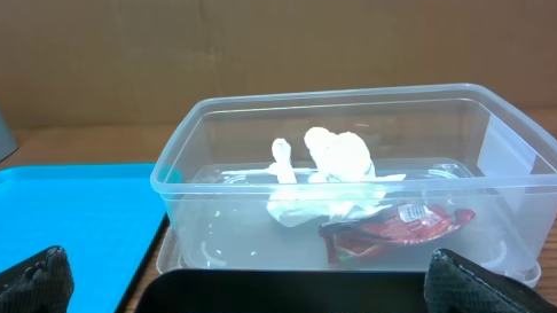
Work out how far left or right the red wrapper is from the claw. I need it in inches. Approximately 4.8 in right.
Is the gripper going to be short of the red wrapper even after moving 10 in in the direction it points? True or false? False.
